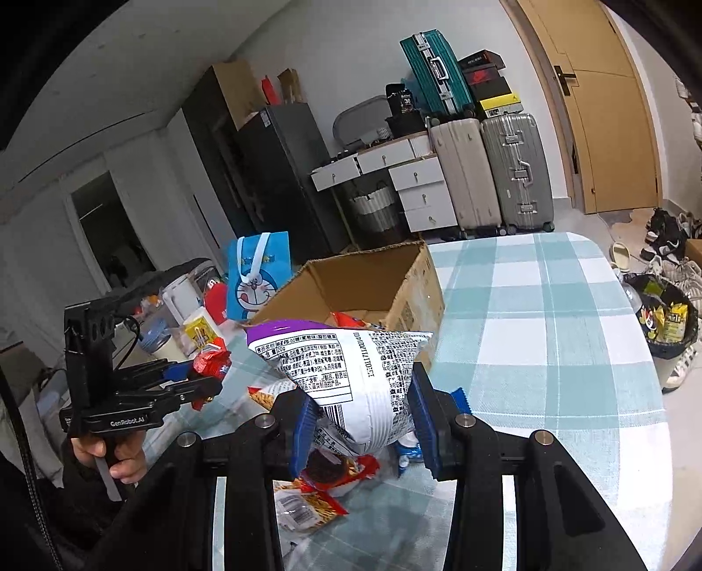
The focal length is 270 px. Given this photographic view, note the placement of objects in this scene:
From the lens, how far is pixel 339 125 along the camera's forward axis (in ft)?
6.865

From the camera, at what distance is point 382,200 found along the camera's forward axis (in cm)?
195.3

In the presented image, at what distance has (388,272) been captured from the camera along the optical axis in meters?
0.358

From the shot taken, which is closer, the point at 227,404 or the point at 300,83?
the point at 227,404

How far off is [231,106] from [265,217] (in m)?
1.331

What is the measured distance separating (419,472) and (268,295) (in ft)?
2.157

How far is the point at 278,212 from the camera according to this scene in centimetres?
248.5

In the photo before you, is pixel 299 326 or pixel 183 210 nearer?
pixel 299 326

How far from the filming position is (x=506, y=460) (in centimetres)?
6.3

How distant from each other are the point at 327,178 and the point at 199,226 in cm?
244.6

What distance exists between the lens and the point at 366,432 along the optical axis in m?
0.099

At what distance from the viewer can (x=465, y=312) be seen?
1.128 ft

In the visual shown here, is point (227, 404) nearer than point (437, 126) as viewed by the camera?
Yes

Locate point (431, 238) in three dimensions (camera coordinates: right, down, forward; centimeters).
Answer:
(50.8, -49.1, 194.7)

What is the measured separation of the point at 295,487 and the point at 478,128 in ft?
5.983

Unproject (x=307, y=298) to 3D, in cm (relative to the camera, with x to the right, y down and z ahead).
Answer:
(-8.6, -0.8, 40.5)

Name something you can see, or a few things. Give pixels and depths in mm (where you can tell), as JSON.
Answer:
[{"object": "box", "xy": [373, 286], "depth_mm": 384}, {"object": "bin", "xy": [667, 325]}]

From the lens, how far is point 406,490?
0.176m
